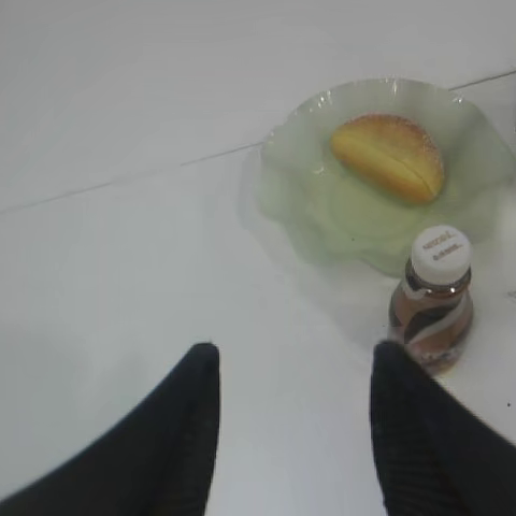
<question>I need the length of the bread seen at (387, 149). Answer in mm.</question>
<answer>106 millimetres.</answer>
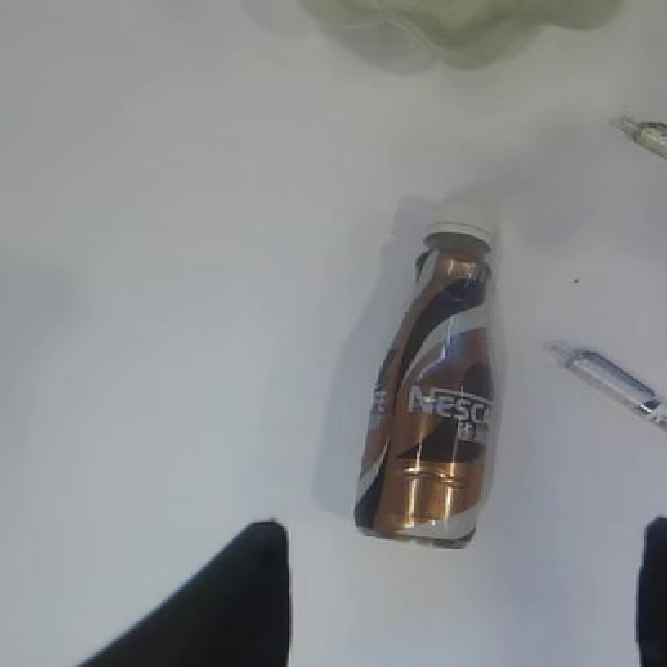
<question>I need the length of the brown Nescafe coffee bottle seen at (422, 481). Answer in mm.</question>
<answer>169 millimetres.</answer>
